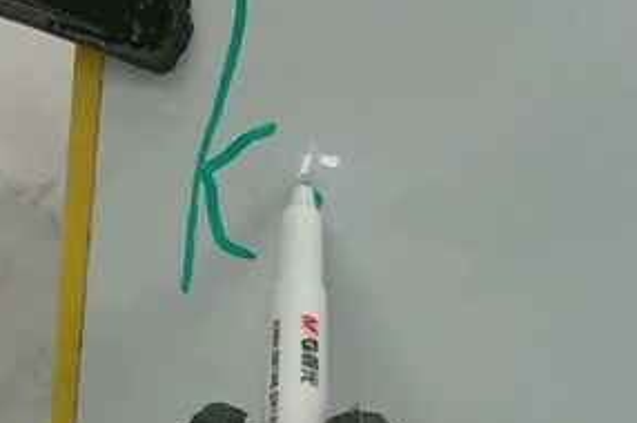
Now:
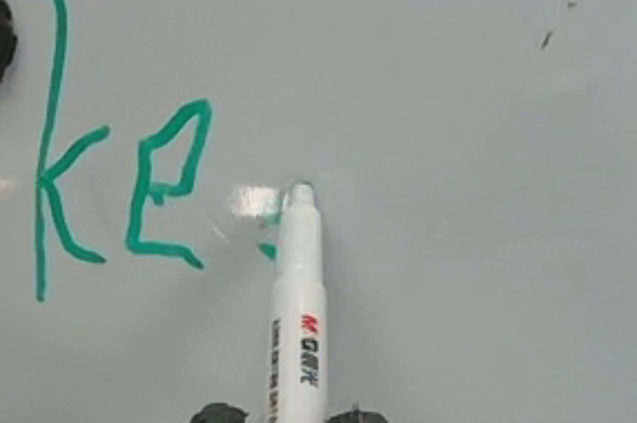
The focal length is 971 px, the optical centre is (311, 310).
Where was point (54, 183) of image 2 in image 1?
[213, 176]
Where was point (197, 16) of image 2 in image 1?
[380, 18]
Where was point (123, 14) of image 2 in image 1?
[305, 11]
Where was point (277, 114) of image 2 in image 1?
[449, 123]
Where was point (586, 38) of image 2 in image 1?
out of view
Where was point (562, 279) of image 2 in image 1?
out of view
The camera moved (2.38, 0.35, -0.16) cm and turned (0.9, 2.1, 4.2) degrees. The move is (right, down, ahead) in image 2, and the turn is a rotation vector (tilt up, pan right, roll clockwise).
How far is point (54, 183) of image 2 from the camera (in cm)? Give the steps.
Same point in image 1: (213, 176)
Lens distortion: small
With the camera's turn undone = (213, 176) rotated by (-0.9, -2.1, -4.2) degrees = (168, 200)
Parallax in x = 168 - 54 = 114 px
Pixels from centre = 168 - 311 = -143 px
Depth = (focal length · move right - pixels from centre · move ahead) / parallax = (971 · 2.38 - (-143) · (-0.16)) / 114 = (2310.98 - 22.88) / 114 = 2288.1 / 114 = 20.1 cm
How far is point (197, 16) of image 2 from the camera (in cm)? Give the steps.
Same point in image 1: (380, 18)
Lens distortion: small
With the camera's turn undone = (380, 18) rotated by (-0.9, -2.1, -4.2) degrees = (323, 32)
Parallax in x = 323 - 197 = 126 px
Pixels from centre = 323 - 311 = 12 px
Depth = (focal length · move right - pixels from centre · move ahead) / parallax = (971 · 2.38 - 12 · (-0.16)) / 126 = (2310.98 - (-1.92)) / 126 = 2312.9 / 126 = 18.4 cm
